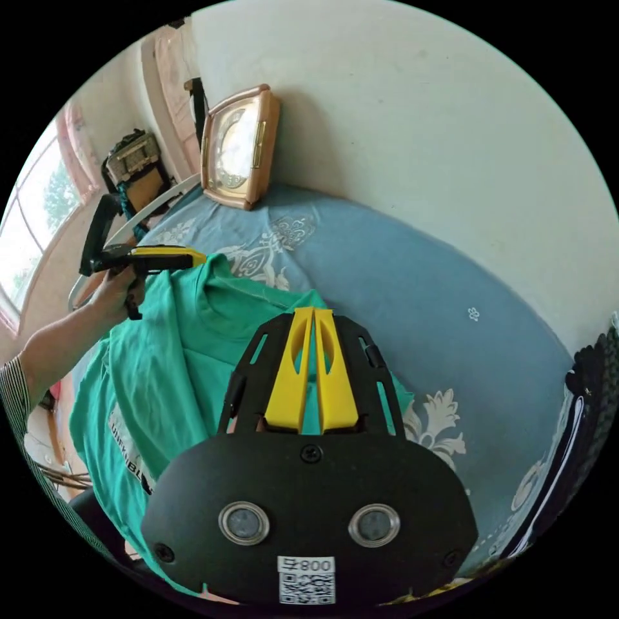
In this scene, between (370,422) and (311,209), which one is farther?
(311,209)

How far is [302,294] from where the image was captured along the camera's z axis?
27.9cm

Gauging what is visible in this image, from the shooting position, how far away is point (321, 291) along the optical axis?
284 mm

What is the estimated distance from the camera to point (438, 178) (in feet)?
0.763

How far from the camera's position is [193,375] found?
0.226 meters

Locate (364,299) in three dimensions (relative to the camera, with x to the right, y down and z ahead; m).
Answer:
(0.079, -0.023, 0.268)

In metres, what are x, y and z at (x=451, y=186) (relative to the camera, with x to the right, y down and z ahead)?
(0.258, -0.238, 0.224)

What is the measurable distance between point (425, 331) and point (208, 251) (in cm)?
48.0

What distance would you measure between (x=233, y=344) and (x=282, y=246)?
0.213m

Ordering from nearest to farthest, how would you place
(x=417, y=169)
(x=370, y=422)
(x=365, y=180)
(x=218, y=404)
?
(x=370, y=422), (x=218, y=404), (x=417, y=169), (x=365, y=180)

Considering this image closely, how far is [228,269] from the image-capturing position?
33.3cm

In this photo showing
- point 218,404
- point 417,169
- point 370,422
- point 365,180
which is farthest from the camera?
point 365,180

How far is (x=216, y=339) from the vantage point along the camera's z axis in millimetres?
255

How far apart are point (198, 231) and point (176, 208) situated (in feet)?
1.106

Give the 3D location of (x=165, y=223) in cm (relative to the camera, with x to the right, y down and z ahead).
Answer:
(-59.6, -36.7, 53.2)

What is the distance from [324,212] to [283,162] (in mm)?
254

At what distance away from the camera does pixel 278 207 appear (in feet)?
1.396

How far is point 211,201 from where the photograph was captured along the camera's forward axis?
0.535m

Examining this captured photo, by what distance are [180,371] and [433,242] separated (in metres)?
0.516

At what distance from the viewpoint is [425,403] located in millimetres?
187

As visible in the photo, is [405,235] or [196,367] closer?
[196,367]

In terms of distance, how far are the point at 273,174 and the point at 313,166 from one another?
0.166 meters
